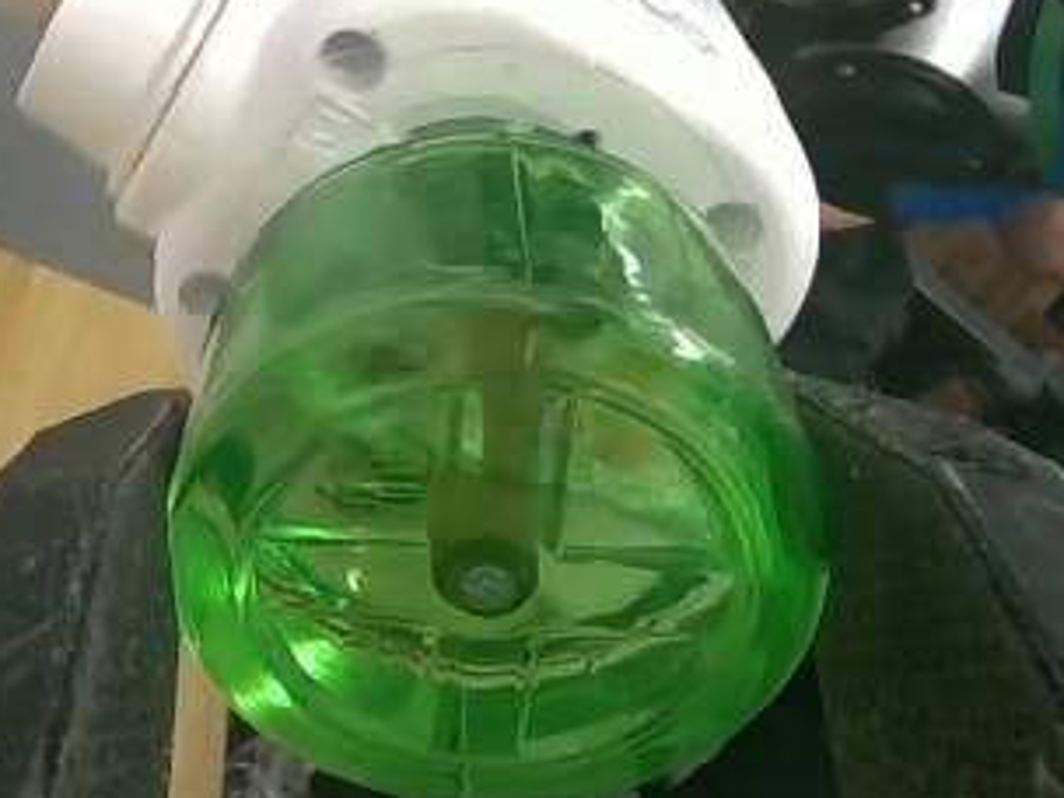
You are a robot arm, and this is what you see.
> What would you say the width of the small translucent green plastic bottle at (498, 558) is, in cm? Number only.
4.2
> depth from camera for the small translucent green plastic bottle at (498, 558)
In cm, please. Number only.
8.9
